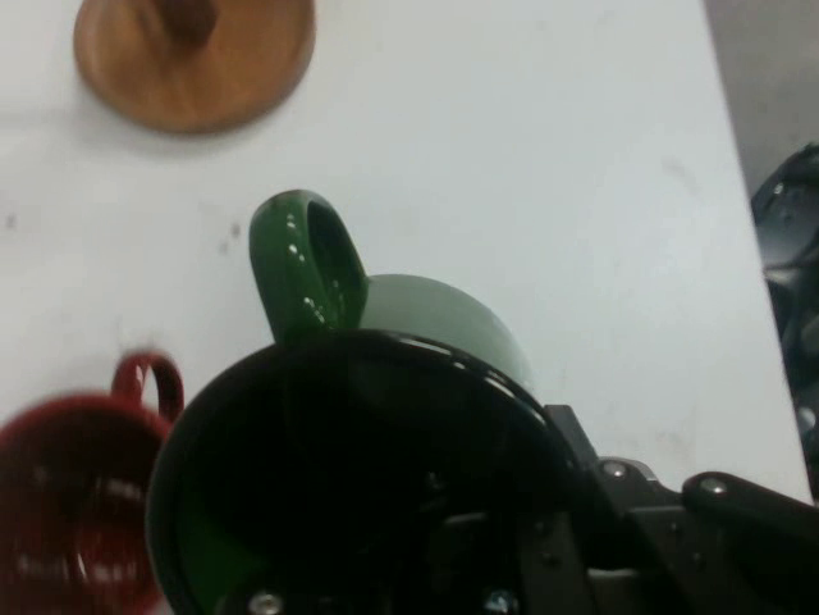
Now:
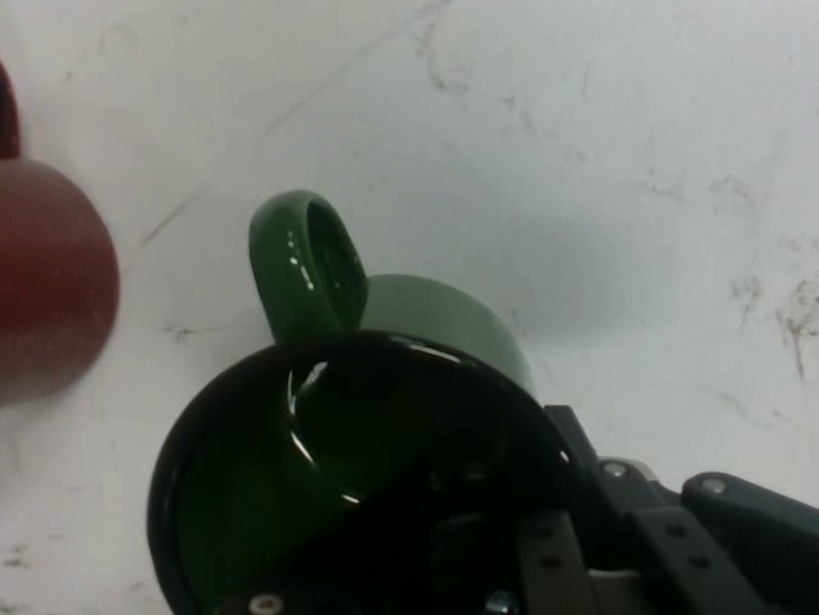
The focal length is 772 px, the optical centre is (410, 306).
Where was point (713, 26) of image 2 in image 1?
[644, 329]
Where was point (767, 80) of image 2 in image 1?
[684, 359]
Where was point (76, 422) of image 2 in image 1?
out of view
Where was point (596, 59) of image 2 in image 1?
[574, 351]
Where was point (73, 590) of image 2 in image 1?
out of view
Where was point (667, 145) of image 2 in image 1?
[628, 403]
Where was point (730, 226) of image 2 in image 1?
[679, 454]
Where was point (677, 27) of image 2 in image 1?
[621, 330]
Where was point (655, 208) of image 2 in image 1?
[628, 444]
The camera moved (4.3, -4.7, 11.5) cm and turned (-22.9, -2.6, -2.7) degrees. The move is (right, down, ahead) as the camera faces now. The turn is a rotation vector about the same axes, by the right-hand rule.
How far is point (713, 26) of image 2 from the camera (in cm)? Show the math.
In image 1: (644, 329)
Lens distortion: small
Corrected for the turn = (644, 329) rotated by (22.9, 2.6, 2.7) degrees = (707, 18)
Shift in y = 18 - 26 = -8 px, too small to triangulate
Depth ~ 25.1 cm
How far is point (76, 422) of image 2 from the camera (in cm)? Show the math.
In image 1: out of view, so can't triangulate
Depth ~ 28.5 cm
